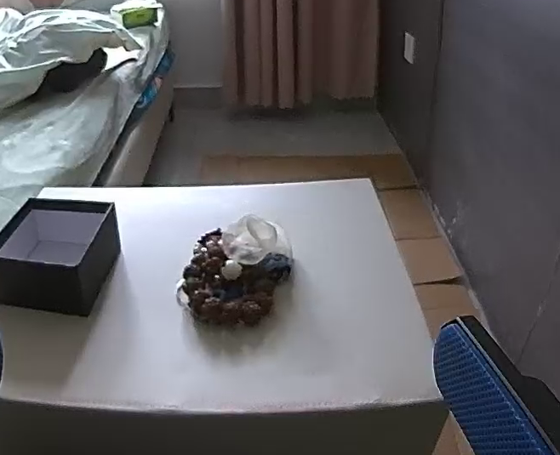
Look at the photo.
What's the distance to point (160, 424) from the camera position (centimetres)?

36.7 centimetres

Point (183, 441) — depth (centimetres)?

37.8 centimetres

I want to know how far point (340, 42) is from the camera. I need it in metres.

1.866 metres

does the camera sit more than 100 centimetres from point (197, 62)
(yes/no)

Yes

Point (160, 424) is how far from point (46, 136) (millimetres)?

618 millimetres

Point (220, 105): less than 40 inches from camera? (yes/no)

No

